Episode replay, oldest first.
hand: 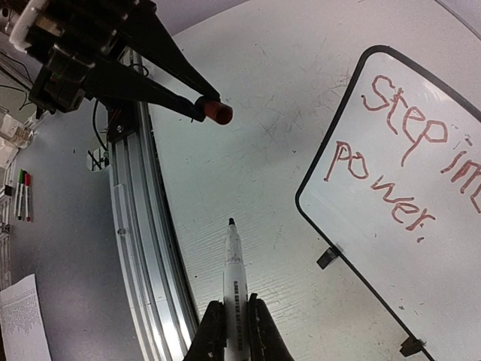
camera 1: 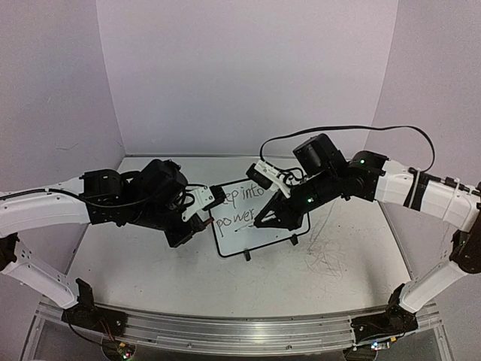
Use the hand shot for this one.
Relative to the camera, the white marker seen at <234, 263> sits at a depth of 10.6cm.
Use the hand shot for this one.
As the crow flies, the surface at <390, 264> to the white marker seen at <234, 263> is 19.8cm.
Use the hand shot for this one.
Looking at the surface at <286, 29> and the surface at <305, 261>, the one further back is the surface at <286, 29>.
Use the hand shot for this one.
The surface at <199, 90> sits 15.3cm from the camera.
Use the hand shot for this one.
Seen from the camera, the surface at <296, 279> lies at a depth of 30.0cm.
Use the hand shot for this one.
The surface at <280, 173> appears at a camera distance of 35.4cm.
